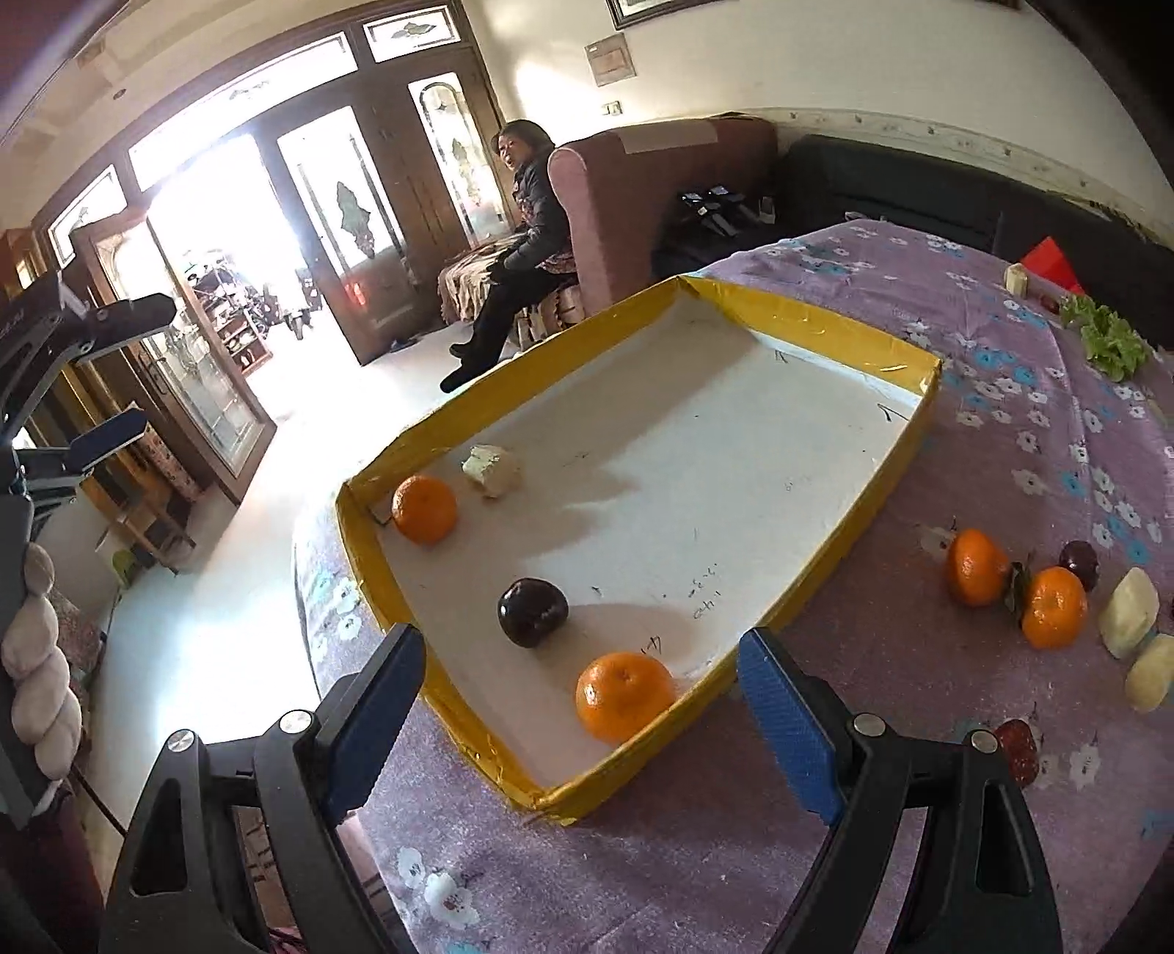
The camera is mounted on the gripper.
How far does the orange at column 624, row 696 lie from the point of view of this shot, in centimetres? 13.8 centimetres
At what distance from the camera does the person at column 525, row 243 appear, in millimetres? 1436 millimetres
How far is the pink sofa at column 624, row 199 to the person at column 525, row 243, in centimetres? 47.0 centimetres
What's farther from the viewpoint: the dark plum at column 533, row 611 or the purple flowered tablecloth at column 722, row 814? the dark plum
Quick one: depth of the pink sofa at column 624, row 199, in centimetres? 110.6 centimetres
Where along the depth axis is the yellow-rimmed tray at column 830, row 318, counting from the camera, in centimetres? 25.0 centimetres
